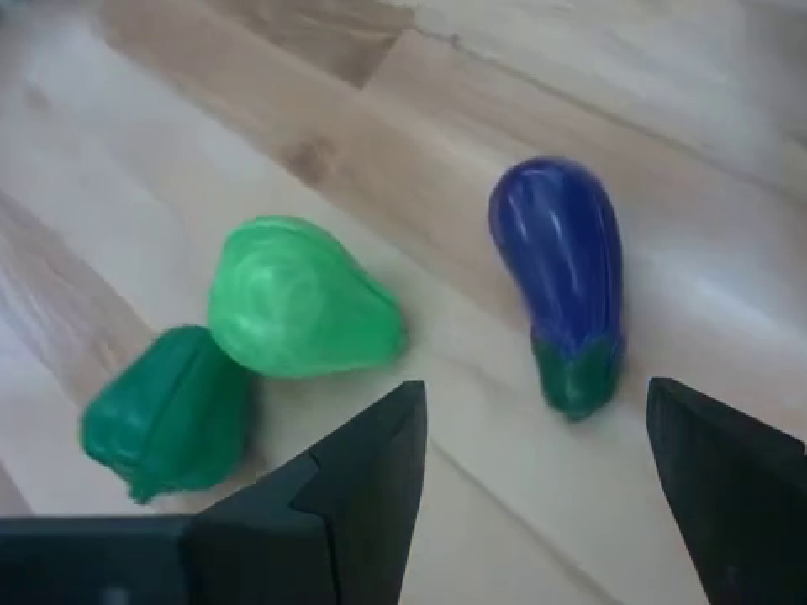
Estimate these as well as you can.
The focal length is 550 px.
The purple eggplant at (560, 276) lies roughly 0.043m from the fingertips.
